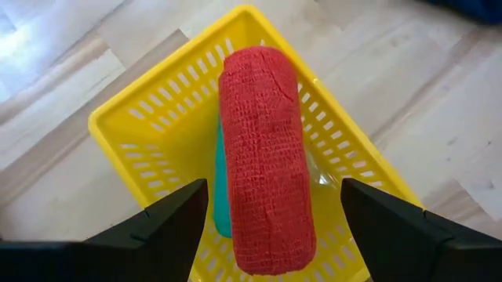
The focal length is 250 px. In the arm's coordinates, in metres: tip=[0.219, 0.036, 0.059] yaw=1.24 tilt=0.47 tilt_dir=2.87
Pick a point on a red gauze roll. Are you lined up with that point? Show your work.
Red gauze roll: pixel (263, 157)
Spot straight below the gripper: (276, 187)
Gap right in the picture ≈ -0.006 m
Gap up in the picture ≈ 0.013 m
Picture right, in the arm's axes = (cos(yaw), sin(yaw)) = (cos(1.24), sin(1.24)) = (0.325, 0.946)
Picture up, in the arm's axes = (-sin(yaw), cos(yaw)) = (-0.946, 0.325)
Move = gap right * picture right + gap up * picture up = -0.006 * (0.325, 0.946) + 0.013 * (-0.946, 0.325) = (-0.014, -0.001) m
Target = tip + move = (0.219, 0.036) + (-0.014, -0.001) = (0.205, 0.035) m
Length of the move = sqrt((-0.014)^2 + (-0.001)^2) = 0.014 m
Lined up (within 0.02 m)? 0.014 < 0.02, so yes
